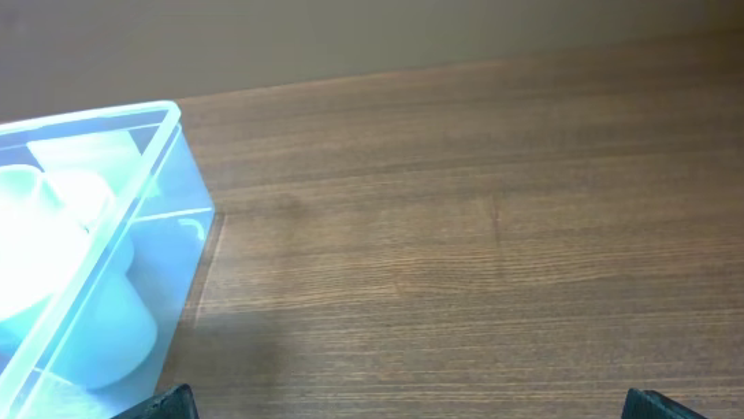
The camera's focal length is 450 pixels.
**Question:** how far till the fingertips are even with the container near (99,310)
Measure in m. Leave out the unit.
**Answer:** 0.122

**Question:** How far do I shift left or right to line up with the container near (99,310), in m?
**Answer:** left by 0.169

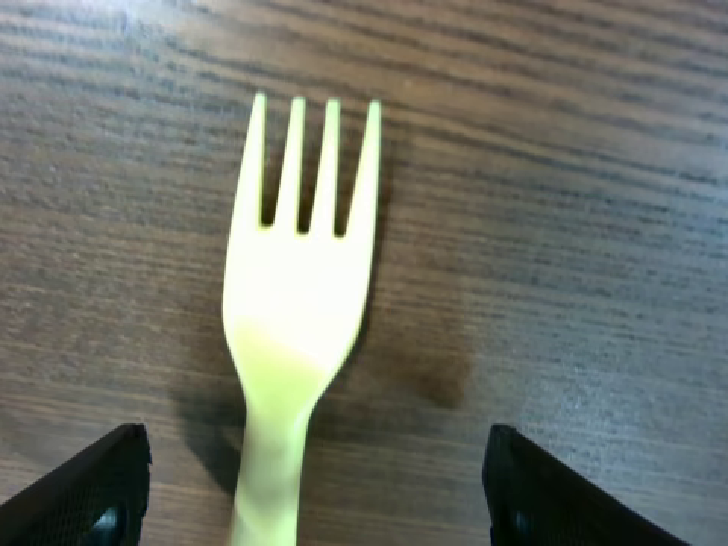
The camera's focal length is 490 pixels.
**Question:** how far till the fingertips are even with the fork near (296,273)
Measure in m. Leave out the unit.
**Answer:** 0.008

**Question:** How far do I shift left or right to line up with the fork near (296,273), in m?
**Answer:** left by 0.003

